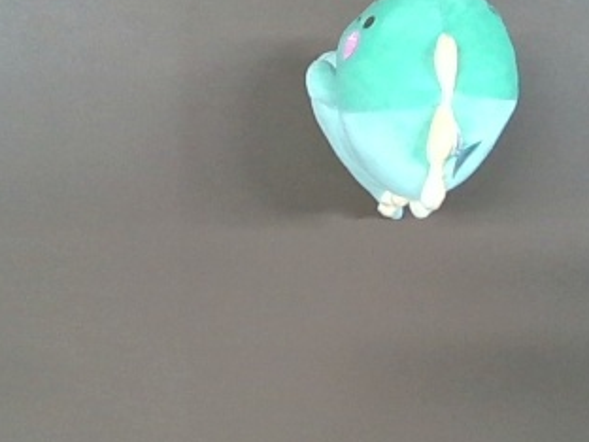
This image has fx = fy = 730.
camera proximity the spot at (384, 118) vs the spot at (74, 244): spot at (384, 118)
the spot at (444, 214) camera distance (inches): 22.9
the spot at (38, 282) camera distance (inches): 23.1
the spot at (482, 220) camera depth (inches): 22.9
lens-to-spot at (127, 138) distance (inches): 22.4
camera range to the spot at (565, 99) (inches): 22.3
